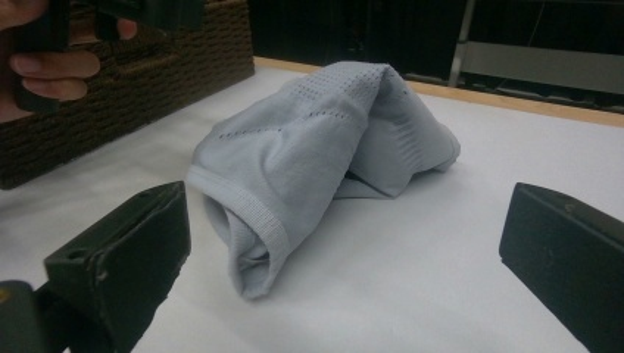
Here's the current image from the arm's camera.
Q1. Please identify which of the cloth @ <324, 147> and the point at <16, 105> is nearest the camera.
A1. The cloth @ <324, 147>

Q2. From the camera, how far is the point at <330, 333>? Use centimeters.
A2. Approximately 18.9 centimeters

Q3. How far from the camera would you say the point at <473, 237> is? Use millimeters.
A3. Approximately 242 millimeters

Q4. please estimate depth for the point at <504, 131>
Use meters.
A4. Approximately 0.367 meters

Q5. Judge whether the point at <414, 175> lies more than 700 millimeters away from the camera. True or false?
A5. False

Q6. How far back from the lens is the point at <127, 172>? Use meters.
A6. Approximately 0.328 meters

